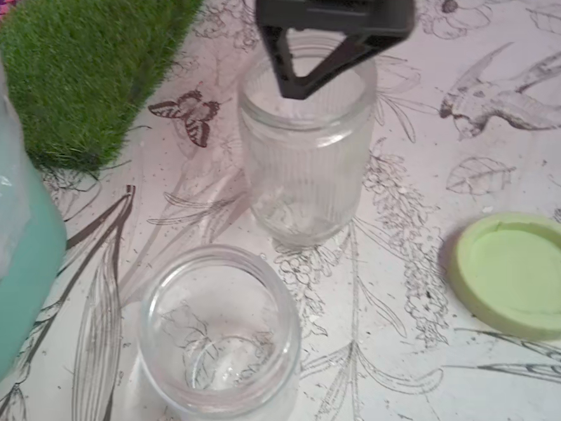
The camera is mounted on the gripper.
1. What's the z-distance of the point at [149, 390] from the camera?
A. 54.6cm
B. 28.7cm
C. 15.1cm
B. 28.7cm
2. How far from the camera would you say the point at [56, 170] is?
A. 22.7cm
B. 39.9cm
B. 39.9cm
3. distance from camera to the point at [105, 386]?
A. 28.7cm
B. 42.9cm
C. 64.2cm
A. 28.7cm
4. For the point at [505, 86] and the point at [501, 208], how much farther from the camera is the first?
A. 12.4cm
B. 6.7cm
B. 6.7cm
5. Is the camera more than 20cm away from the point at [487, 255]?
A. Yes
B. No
A. Yes
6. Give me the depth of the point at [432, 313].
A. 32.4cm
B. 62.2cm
A. 32.4cm
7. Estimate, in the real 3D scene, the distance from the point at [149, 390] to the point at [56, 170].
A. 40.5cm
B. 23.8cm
B. 23.8cm
